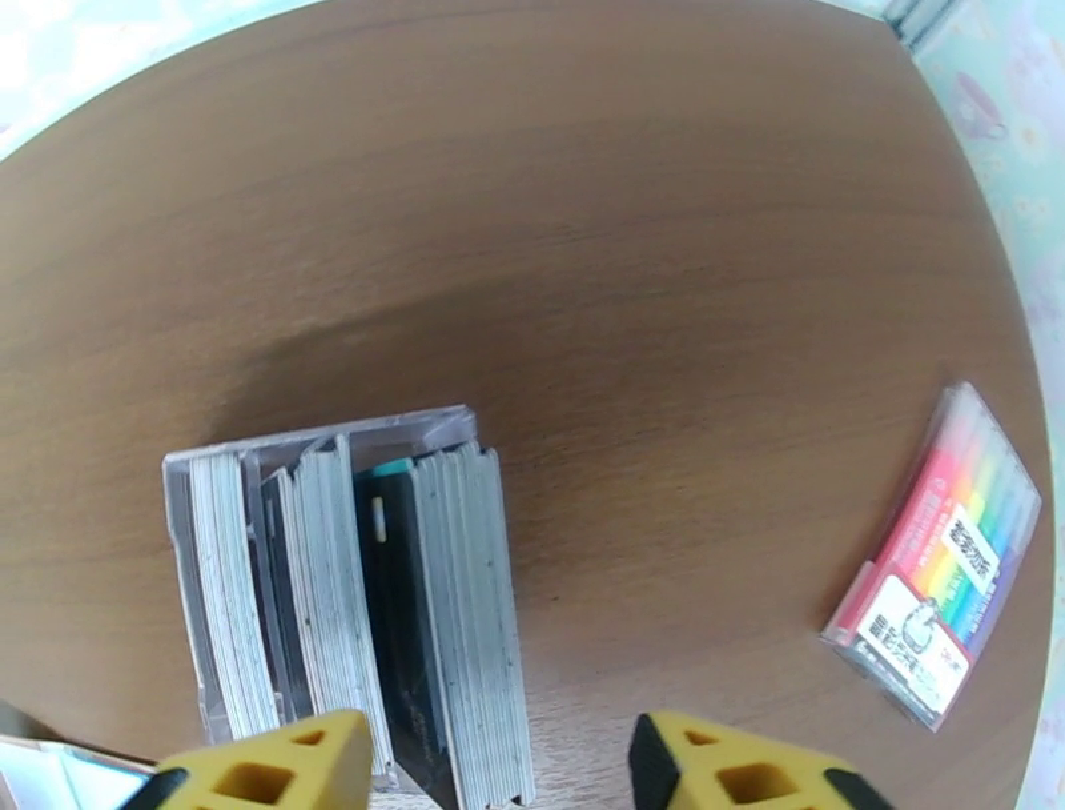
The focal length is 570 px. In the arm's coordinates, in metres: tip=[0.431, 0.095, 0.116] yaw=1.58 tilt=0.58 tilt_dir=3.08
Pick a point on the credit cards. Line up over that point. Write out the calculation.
Credit cards: pixel (453, 601)
Going straight down, the gripper lands at: (529, 672)
Offset right in the image ~ -0.017 m
Offset up in the image ~ 0.017 m
Image right, in the arm's axes = (cos(yaw), sin(yaw)) = (cos(1.58), sin(1.58)) = (-0.009, 1.000)
Image up, in the arm's axes = (-sin(yaw), cos(yaw)) = (-1.000, -0.009)
Move = offset right * image right + offset up * image up = -0.017 * (-0.009, 1.000) + 0.017 * (-1.000, -0.009) = (-0.017, -0.017) m
Target = tip + move = (0.431, 0.095) + (-0.017, -0.017) = (0.414, 0.078) m
Distance to move = sqrt((-0.017)**2 + (-0.017)**2) = 0.024 m
Lined up before moving (within 0.02 m)? 0.024 >= 0.02, so no
